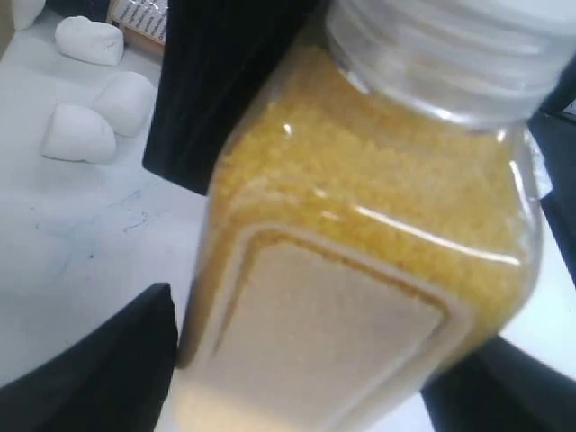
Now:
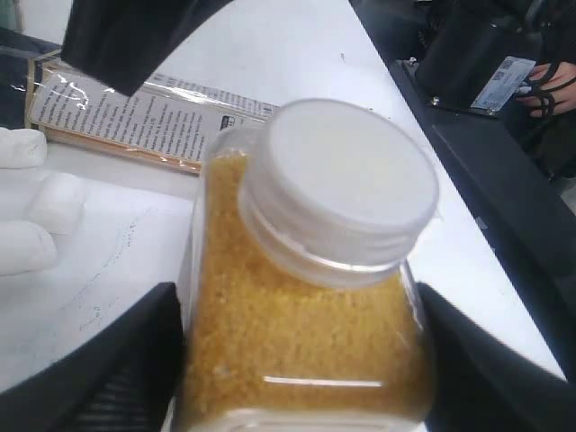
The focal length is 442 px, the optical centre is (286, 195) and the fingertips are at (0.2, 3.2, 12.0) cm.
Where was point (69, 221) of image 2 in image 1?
[133, 123]
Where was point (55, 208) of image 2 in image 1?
[121, 104]
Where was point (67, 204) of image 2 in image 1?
[134, 104]
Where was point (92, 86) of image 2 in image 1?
out of view
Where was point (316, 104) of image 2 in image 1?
out of view
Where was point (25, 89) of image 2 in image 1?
out of view
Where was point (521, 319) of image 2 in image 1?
out of view
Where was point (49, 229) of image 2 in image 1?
[112, 126]
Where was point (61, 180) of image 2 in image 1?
[132, 79]
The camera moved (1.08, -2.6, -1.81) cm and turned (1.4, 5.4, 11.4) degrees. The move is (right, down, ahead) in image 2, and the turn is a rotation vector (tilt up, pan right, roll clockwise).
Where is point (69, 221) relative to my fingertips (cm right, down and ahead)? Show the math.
In image 1: (133, 123)
Lens distortion: small
With the camera's turn undone = (133, 123) rotated by (-1.4, -5.4, -11.4) degrees = (75, 168)
Shift in y = 168 - 221 = -53 px
Pixels from centre = 168 - 195 = -27 px
Depth = (focal length × move down - pixels from centre × move ahead) / shift = (442 × (-2.6) - (-27) × (-1.81)) / (-53) = (-1149.2 - 48.87) / (-53) = -1198.07 / (-53) = 22.6 cm
Right of the camera = (x - centre x) × depth / focal length = (69 - 286) × 22.6 / 442 = -11.1 cm
Down from the camera = (y - centre y) × depth / focal length = (221 - 195) × 22.6 / 442 = 1.3 cm
Offset = (right, down, depth) - fingertips = (-11.1, 1.3, 22.6) - (0.2, 3.2, 12.0) = (-11.3, -1.9, 10.6) cm
Between the fingers? no
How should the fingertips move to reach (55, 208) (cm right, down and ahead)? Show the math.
In image 1: (121, 104)
Lens distortion: small
With the camera's turn undone = (121, 104) rotated by (-1.4, -5.4, -11.4) degrees = (58, 151)
Shift in y = 151 - 208 = -57 px
Pixels from centre = 151 - 195 = -44 px
Depth = (focal length × move down - pixels from centre × move ahead) / shift = (442 × (-2.6) - (-44) × (-1.81)) / (-57) = (-1149.2 - 79.64) / (-57) = -1228.84 / (-57) = 21.6 cm
Right of the camera = (x - centre x) × depth / focal length = (55 - 286) × 21.6 / 442 = -11.3 cm
Down from the camera = (y - centre y) × depth / focal length = (208 - 195) × 21.6 / 442 = 0.6 cm
Offset = (right, down, depth) - fingertips = (-11.3, 0.6, 21.6) - (0.2, 3.2, 12.0) = (-11.5, -2.6, 9.6) cm
Between the fingers? no
